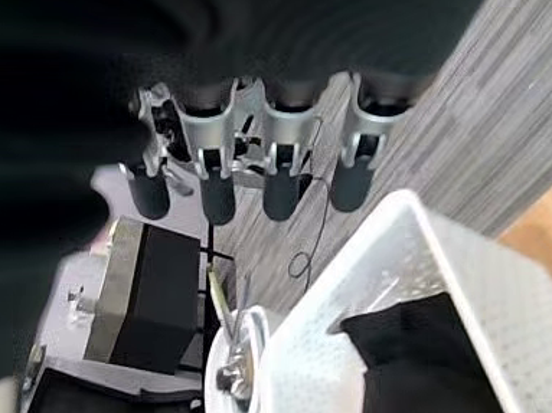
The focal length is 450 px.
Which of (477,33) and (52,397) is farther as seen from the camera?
(477,33)

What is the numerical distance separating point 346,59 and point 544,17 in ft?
4.192

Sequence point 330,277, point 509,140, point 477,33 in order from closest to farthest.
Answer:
point 330,277
point 509,140
point 477,33

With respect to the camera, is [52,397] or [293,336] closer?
[293,336]

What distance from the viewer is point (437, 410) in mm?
272

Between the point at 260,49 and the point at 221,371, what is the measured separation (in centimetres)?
117.3

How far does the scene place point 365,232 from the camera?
0.351 meters

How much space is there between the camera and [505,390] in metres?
0.210

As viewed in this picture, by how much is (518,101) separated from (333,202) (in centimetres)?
112.2

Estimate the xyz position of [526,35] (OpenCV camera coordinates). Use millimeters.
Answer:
(563, -378, 1197)

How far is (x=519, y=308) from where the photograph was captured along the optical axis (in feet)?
0.934

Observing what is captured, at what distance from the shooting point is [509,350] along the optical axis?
0.239 meters

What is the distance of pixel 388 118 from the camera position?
0.446ft

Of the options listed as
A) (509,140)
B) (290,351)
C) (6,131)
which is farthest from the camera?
(509,140)

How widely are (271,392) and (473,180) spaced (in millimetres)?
942

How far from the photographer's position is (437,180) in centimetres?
131.1

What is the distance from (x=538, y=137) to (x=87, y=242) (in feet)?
3.822

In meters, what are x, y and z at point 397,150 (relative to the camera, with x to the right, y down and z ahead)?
(0.374, -0.167, 1.543)

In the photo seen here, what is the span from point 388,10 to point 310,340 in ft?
1.247

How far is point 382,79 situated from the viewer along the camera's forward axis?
10.6 cm

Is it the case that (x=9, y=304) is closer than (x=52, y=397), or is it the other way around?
(x=9, y=304)

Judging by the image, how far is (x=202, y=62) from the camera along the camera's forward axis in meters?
0.074

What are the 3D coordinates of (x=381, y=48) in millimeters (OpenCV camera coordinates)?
(16, -25, 82)
